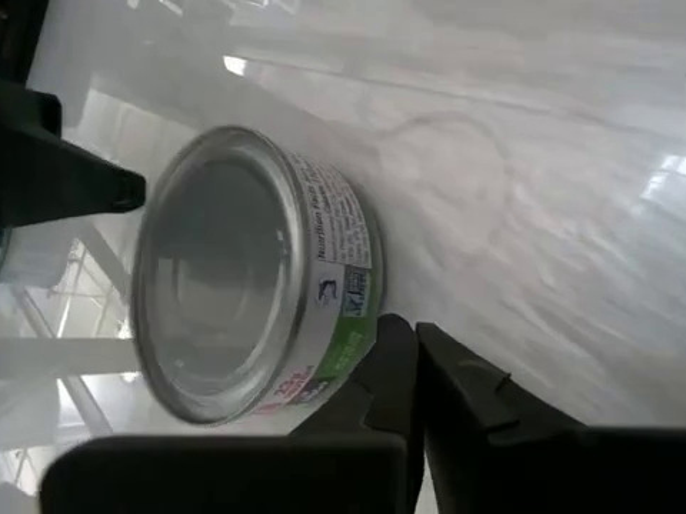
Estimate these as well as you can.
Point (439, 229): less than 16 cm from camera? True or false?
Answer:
true
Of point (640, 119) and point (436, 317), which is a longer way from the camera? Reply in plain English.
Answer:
My answer is point (436, 317).
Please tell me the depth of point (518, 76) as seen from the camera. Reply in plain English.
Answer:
11.3 cm, roughly.
